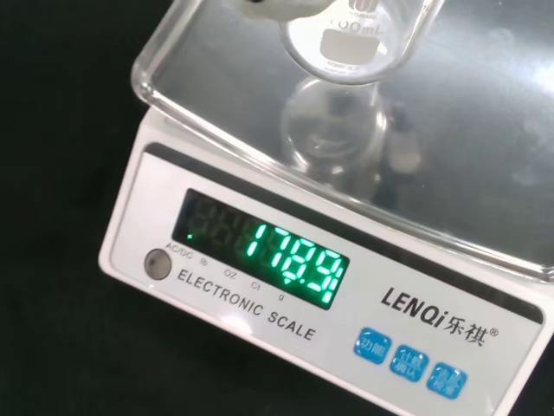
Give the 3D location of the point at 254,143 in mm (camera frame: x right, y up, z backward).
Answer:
(-10, 26, -206)

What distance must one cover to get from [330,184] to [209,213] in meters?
0.060

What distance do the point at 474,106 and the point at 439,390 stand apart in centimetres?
11.7

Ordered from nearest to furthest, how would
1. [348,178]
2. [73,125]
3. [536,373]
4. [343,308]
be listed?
1. [348,178]
2. [343,308]
3. [536,373]
4. [73,125]

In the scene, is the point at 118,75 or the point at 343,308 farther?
the point at 118,75

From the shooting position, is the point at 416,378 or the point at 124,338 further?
the point at 124,338

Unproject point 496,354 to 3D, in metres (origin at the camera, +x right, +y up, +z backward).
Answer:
(0.086, -0.058, -0.212)

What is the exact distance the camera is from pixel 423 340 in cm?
21.8

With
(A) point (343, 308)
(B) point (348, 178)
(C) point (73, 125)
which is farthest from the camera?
(C) point (73, 125)

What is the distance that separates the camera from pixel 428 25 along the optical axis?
22.0 centimetres

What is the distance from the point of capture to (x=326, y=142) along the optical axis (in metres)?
0.208

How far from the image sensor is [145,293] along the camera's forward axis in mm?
259

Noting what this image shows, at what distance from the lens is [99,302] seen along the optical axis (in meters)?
0.259

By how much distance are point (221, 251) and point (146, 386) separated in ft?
0.244

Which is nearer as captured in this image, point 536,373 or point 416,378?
point 416,378

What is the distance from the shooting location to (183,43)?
21.8 cm

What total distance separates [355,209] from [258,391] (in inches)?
4.15

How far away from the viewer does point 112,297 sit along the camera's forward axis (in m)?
0.260

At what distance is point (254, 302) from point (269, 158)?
6.8cm

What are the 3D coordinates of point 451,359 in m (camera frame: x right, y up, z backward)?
(0.070, -0.061, -0.216)

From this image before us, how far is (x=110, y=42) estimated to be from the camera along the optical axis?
30.0cm

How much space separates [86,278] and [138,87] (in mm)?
107

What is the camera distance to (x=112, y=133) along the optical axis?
11.19 inches
